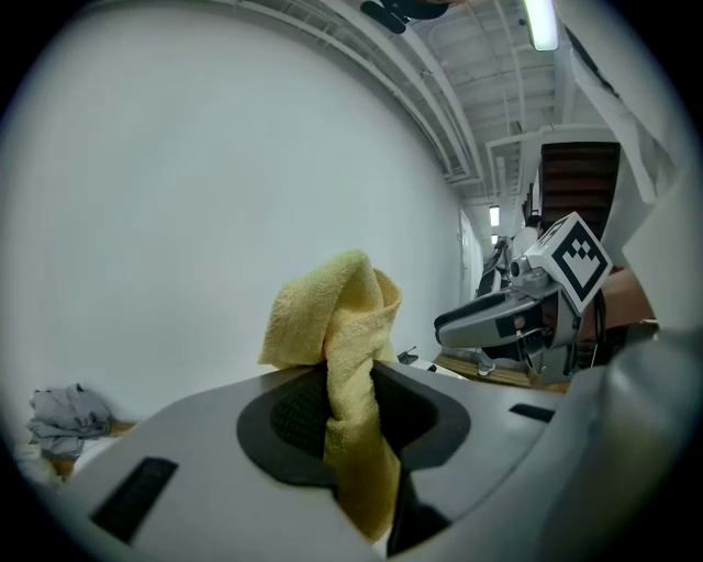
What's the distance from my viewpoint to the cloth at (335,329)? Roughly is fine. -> 95 mm from the camera.
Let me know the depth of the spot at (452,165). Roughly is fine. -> Estimated at 1768 mm.
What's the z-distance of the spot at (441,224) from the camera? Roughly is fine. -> Depth: 1679 mm.
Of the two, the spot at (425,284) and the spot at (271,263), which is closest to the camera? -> It's the spot at (271,263).
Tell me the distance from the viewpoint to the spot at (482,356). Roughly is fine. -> It's about 1277 mm away.
